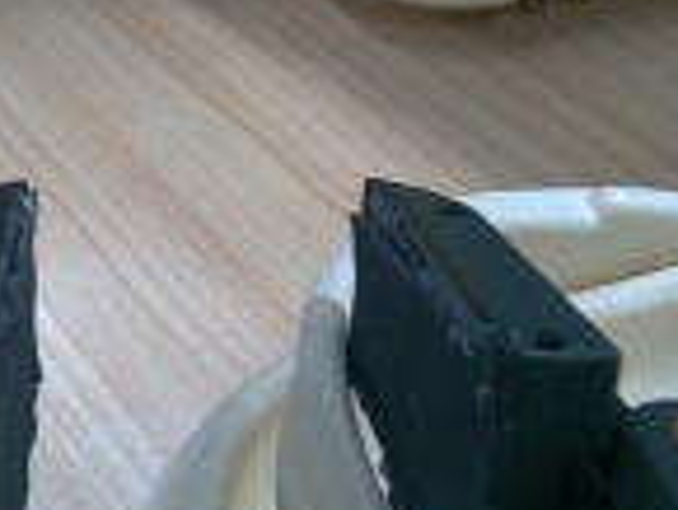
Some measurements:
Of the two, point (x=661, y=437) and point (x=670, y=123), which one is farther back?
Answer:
point (x=670, y=123)
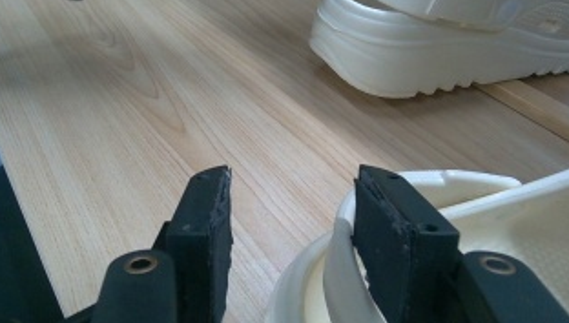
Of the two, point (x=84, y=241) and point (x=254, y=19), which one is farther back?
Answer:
point (x=254, y=19)
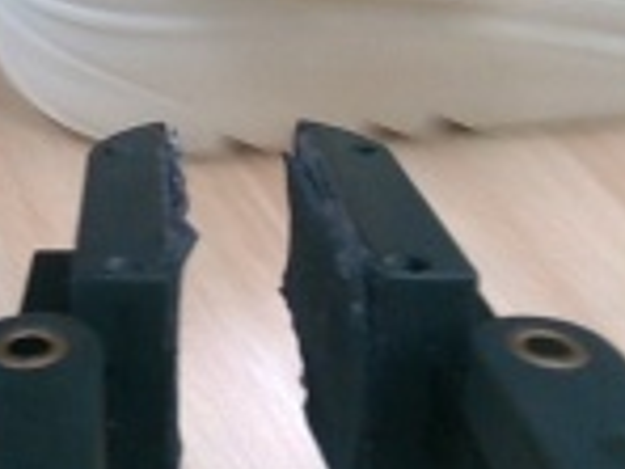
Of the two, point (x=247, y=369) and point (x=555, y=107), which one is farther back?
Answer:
point (x=555, y=107)
